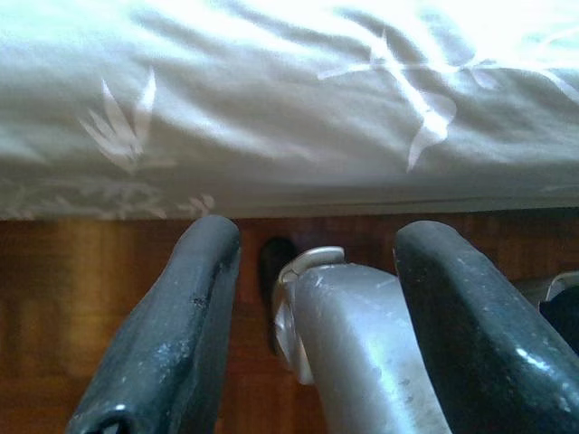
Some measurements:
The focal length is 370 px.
(1) How far from the camera would you say the spot at (15, 117) is, in mm?
Solution: 203
(2) What depth does the camera see the spot at (109, 149) at, in mm?
Solution: 221
(3) What distance is the spot at (71, 106) from the camera at, in mm?
Solution: 203
(4) Compute the depth of the spot at (428, 36) in camera coordinates. Give it in mm.
Solution: 209
(5) Estimate the distance from the camera to the spot at (55, 27). Give it in mm.
Solution: 191
